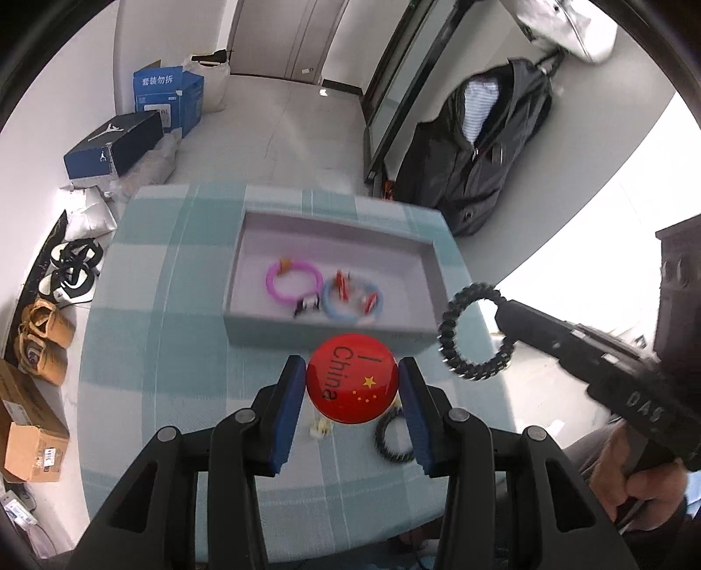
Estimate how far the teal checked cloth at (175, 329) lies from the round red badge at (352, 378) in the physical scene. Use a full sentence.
The 3D distance between the round red badge at (352, 378) and the teal checked cloth at (175, 329) comes to 17.0 centimetres.
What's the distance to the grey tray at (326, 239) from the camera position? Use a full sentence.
The grey tray at (326, 239) has a depth from the camera of 24.6 centimetres.
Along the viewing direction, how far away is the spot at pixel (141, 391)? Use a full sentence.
The estimated depth of the spot at pixel (141, 391) from the camera is 15.8 centimetres.
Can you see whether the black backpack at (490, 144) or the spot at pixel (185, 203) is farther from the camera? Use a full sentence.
When the black backpack at (490, 144) and the spot at pixel (185, 203) are compared by camera distance, the farther is the black backpack at (490, 144).
